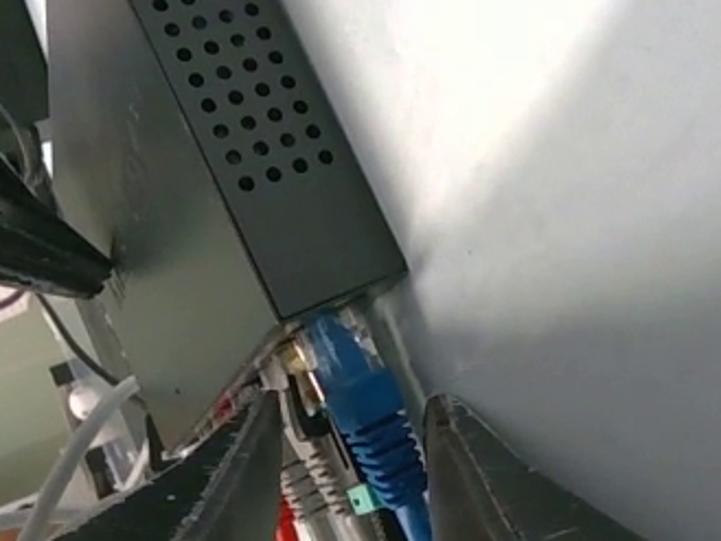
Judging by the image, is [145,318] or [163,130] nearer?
[163,130]

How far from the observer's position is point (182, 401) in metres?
0.22

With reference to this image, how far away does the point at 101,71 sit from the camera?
0.19 meters

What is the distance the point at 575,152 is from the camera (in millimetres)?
103

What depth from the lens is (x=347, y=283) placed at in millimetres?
146

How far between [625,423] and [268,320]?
6.1 cm

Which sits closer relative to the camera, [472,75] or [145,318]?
[472,75]

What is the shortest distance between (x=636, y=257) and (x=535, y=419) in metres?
0.04

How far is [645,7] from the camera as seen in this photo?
0.09 metres

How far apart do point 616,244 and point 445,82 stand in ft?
0.12

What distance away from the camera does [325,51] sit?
0.15m

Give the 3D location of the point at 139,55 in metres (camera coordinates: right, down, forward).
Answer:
(-0.042, -0.040, 0.164)

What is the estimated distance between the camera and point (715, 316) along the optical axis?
9.1 cm

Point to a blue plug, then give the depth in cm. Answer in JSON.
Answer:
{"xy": [364, 395], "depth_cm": 15.3}

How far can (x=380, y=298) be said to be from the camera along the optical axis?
6.50 inches

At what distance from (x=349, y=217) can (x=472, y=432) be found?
1.89 inches

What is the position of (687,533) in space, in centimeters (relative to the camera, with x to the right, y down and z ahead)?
(4.1, 3.3, 10.6)

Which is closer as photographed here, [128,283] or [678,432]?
[678,432]
